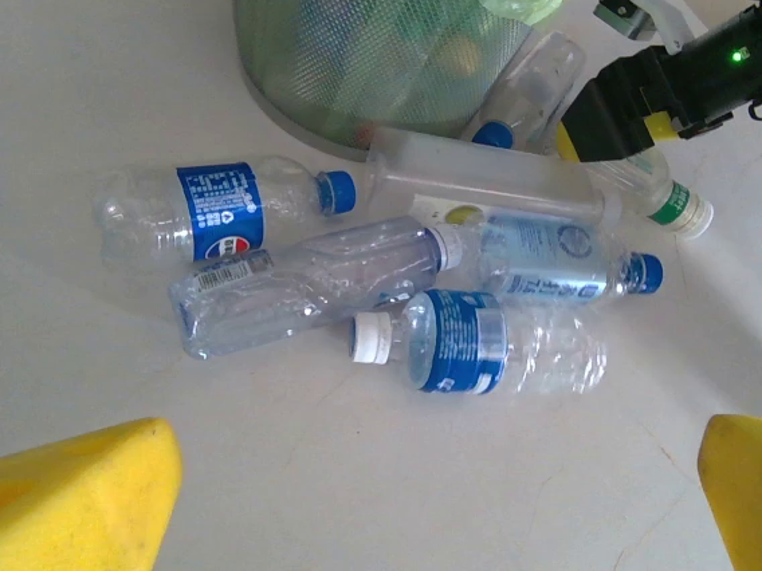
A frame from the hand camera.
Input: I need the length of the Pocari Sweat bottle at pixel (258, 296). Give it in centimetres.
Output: 17.9
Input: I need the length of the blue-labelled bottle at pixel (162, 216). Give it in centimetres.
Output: 15.3
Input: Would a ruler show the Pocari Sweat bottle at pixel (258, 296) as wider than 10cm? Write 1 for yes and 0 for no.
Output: 0
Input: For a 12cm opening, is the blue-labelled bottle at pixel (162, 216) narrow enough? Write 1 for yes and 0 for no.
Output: 1
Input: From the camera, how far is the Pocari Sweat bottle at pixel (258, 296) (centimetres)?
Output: 29.4
